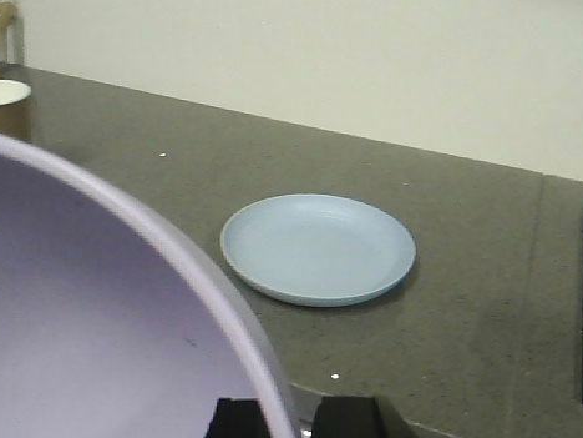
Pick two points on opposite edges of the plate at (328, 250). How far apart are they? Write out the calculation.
Real size ≈ 22.2 cm
Opposite edges: (222, 250), (415, 250)
Size in the image = 415 − 222 = 193 px
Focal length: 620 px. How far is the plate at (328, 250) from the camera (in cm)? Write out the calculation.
Distance from the camera = focal length × real size ÷ size in the image = 620 × 22.2 ÷ 193 = 71.3 cm
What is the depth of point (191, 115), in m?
1.094
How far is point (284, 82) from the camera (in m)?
1.073
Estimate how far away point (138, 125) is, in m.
1.039
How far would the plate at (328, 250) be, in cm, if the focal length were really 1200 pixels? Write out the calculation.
Distance from the camera = focal length × real size ÷ size in the image = 1200 × 22.2 ÷ 193 = 138.0 cm
